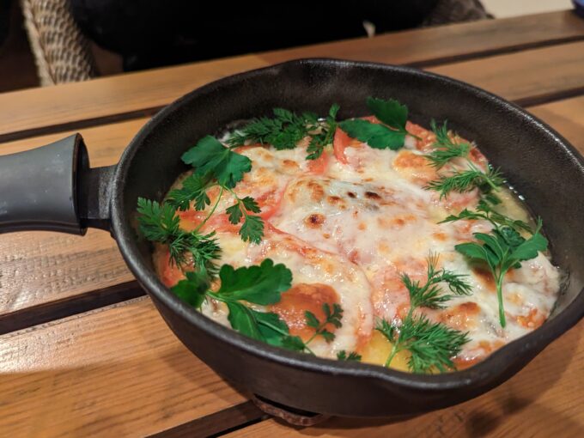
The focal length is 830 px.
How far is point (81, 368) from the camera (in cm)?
34.8
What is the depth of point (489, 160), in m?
0.414
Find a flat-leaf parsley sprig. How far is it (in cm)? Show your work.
Position in the image: (242, 295)
Opposite edges: (185, 274), (304, 346)
Span in the image = sqrt((304 - 185)**2 + (346 - 274)**2) = 139 px
True span ~ 5.1 cm
Distance from the camera = focal length * true span / span in the image = 830 * 5.1 / 139 = 30.5 cm
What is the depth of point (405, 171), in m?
0.387
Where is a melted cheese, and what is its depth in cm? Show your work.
Position in the image: (371, 244)
Opposite edges: (175, 185), (553, 295)
Span in the image = sqrt((553 - 175)**2 + (295 - 185)**2) = 394 px
True span ~ 16.4 cm
Distance from the camera = focal length * true span / span in the image = 830 * 16.4 / 394 = 34.5 cm
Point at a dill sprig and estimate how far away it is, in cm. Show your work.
Position in the image: (423, 330)
Opposite edges: (416, 372), (436, 256)
Span in the image = sqrt((436 - 416)**2 + (372 - 256)**2) = 118 px
True span ~ 4.4 cm
Distance from the camera = focal length * true span / span in the image = 830 * 4.4 / 118 = 30.9 cm
